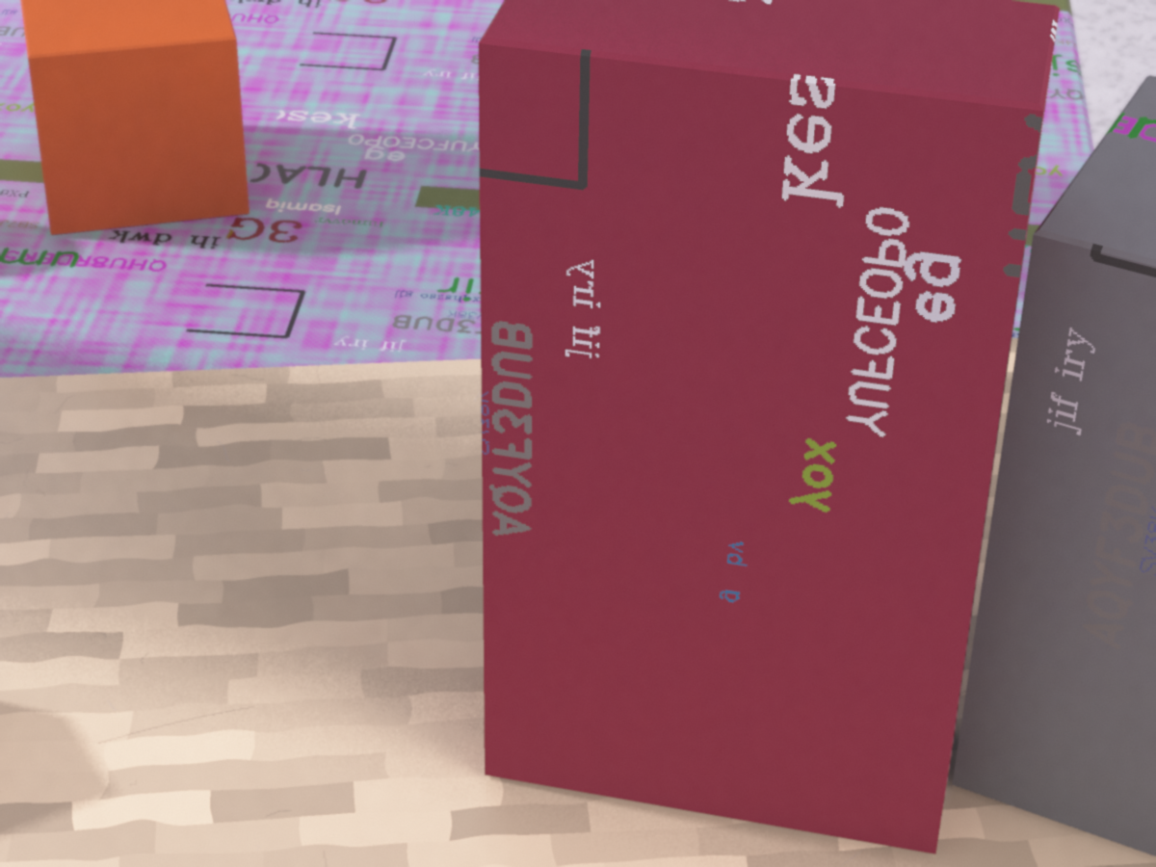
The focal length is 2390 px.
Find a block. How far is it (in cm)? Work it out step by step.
Pixel: (136, 112)
Edge pixels: (35, 118), (239, 96)
Apparent size = sqrt((239 - 35)^2 + (118 - 96)^2) = 205 px
Actual size: about 5.4 cm
Distance = focal length * actual size / apparent size = 2390 * 5.4 / 205 = 63.0 cm
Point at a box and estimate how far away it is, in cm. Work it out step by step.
Pixel: (746, 391)
Edge pixels: (481, 355), (998, 430)
Apparent size = sqrt((998 - 481)^2 + (430 - 355)^2) = 522 px
Actual size: about 9.1 cm
Distance = focal length * actual size / apparent size = 2390 * 9.1 / 522 = 41.7 cm
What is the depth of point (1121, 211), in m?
0.414
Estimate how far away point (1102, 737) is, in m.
0.458
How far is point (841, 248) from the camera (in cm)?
39.5
